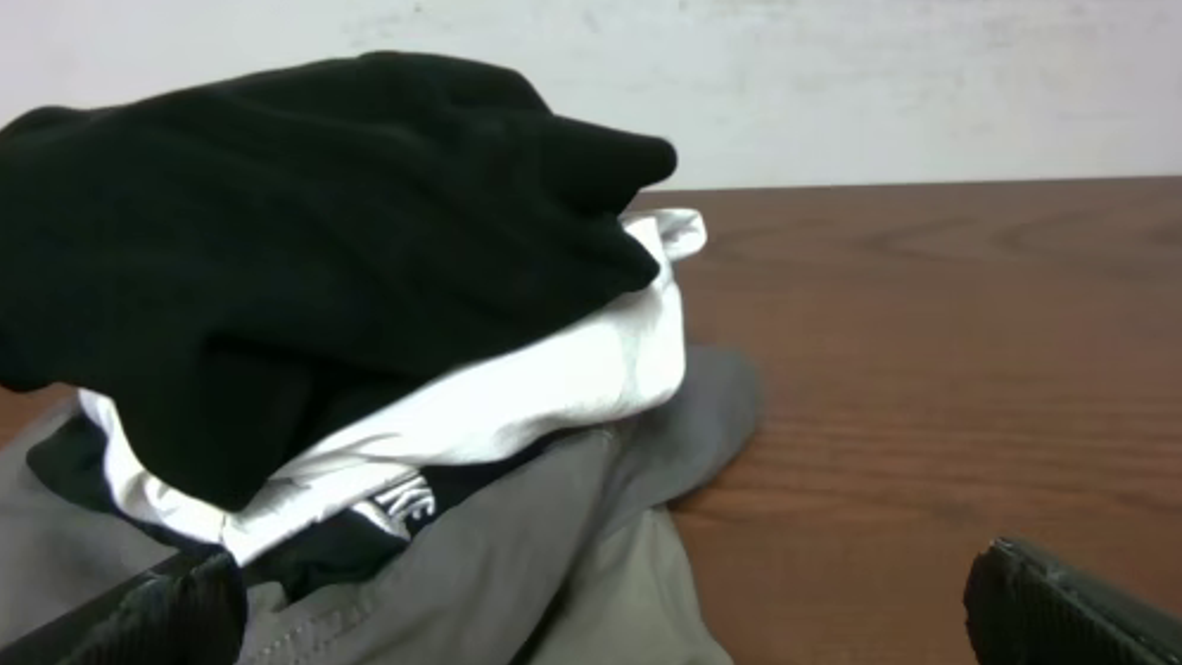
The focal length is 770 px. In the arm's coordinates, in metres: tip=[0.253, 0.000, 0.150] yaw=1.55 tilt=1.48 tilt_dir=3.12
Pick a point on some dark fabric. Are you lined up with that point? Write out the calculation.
Dark fabric: at (236, 250)
Where the gripper would land if lowered straight down: below the picture
Error right in the picture ≈ -0.091 m
Error up in the picture ≈ 0.105 m
Picture right, in the arm's axes = (cos(yaw), sin(yaw)) = (cos(1.55), sin(1.55)) = (0.021, 1.000)
Picture up, in the arm's axes = (-sin(yaw), cos(yaw)) = (-1.000, 0.021)
Move = error right × picture right + error up × picture up = -0.091 × (0.021, 1.000) + 0.105 × (-1.000, 0.021) = (-0.107, -0.089) m
Target = tip + move = (0.253, 0.000) + (-0.107, -0.089) = (0.146, -0.089) m
Length of the move = √((-0.107)² + (-0.089)²) = 0.139 m
Lined up (within 0.02 m)? 0.139 ≥ 0.02, so no
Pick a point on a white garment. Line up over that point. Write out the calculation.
White garment: at (594, 371)
Where the gripper would land if lowered straight down: below the picture
Error right in the picture ≈ -0.005 m
Error up in the picture ≈ 0.128 m
Picture right, in the arm's axes = (cos(yaw), sin(yaw)) = (cos(1.55), sin(1.55)) = (0.021, 1.000)
Picture up, in the arm's axes = (-sin(yaw), cos(yaw)) = (-1.000, 0.021)
Move = error right × picture right + error up × picture up = -0.005 × (0.021, 1.000) + 0.128 × (-1.000, 0.021) = (-0.128, -0.002) m
Target = tip + move = (0.253, 0.000) + (-0.128, -0.002) = (0.125, -0.002) m
Length of the move = √((-0.128)² + (-0.002)²) = 0.128 m
Already lined up (within 0.02 m)? 0.128 ≥ 0.02, so no
